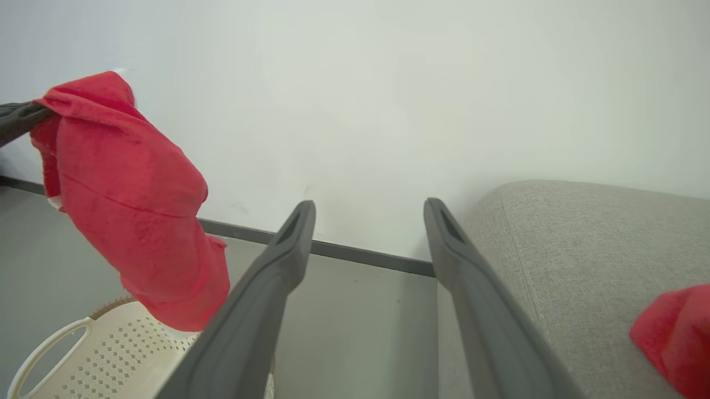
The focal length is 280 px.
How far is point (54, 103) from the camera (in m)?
0.183
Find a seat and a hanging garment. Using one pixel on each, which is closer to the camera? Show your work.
Seat: pixel (583, 232), depth ≈ 25.1 cm
Hanging garment: pixel (133, 205), depth ≈ 21.5 cm
Compare the depths: 21.5 < 25.1
Closer: hanging garment
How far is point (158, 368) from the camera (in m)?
0.440
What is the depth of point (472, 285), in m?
0.069
